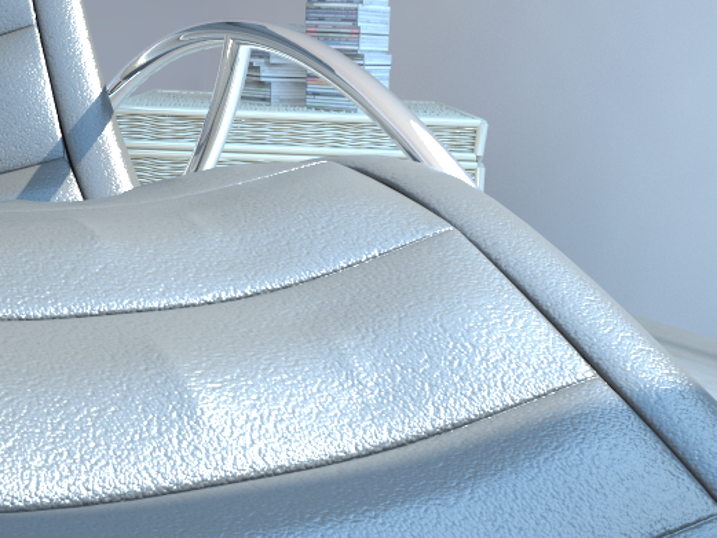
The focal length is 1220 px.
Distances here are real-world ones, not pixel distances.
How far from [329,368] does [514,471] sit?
0.43 feet

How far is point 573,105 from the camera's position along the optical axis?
9.94 ft

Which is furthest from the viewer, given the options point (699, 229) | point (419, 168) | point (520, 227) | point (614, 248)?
point (614, 248)

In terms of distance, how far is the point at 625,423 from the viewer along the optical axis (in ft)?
2.40

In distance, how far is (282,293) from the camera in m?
0.82

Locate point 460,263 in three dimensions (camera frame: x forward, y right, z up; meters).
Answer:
(0.86, 0.07, 0.00)

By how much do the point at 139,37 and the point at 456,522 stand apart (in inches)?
163

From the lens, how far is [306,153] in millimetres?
2374

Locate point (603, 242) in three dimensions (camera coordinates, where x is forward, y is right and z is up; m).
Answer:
(2.97, 0.60, 0.06)

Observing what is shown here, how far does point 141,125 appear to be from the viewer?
2357mm

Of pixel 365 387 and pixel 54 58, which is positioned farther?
pixel 54 58

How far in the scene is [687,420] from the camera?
74cm

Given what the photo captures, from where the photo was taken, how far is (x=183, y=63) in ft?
15.3

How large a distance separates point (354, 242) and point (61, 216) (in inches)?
8.2

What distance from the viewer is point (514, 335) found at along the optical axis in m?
0.79

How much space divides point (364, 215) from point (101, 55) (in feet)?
12.4

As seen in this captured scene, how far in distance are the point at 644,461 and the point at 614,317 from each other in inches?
5.8

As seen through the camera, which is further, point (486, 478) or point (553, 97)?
point (553, 97)

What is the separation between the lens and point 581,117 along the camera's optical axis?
3005 mm

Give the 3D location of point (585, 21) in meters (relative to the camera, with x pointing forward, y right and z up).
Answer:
(2.97, 0.55, 0.61)

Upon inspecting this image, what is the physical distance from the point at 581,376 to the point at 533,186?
2.43m

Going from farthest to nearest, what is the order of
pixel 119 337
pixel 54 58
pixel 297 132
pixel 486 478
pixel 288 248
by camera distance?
pixel 297 132
pixel 54 58
pixel 288 248
pixel 119 337
pixel 486 478

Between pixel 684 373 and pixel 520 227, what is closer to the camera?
pixel 684 373
